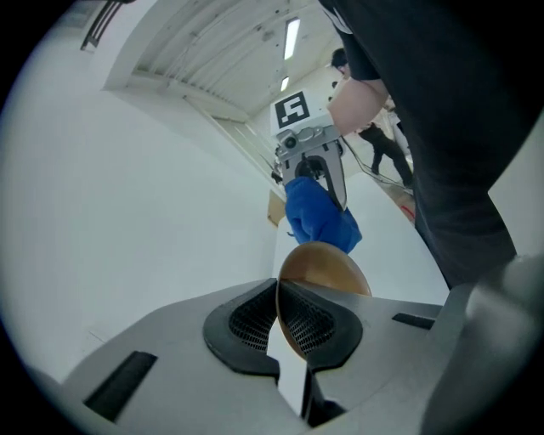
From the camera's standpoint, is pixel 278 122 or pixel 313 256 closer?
pixel 313 256

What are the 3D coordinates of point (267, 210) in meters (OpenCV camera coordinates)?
(-0.072, -0.062, 1.253)

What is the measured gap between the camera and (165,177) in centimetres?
50.9

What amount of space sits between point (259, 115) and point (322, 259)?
564.0 centimetres

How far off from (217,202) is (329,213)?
726 mm

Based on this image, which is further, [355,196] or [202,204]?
[202,204]

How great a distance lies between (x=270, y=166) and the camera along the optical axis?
3.319 meters

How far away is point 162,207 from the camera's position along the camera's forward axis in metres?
0.439

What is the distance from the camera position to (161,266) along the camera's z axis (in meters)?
0.336

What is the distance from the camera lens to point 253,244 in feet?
2.648

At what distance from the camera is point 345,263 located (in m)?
0.134

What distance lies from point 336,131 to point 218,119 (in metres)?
3.088

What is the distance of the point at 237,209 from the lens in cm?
87.2

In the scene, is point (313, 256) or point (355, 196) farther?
point (355, 196)

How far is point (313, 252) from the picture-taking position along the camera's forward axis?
0.453 feet

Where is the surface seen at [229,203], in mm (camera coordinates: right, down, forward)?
(-305, -88, 829)

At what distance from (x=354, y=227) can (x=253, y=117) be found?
5665 millimetres
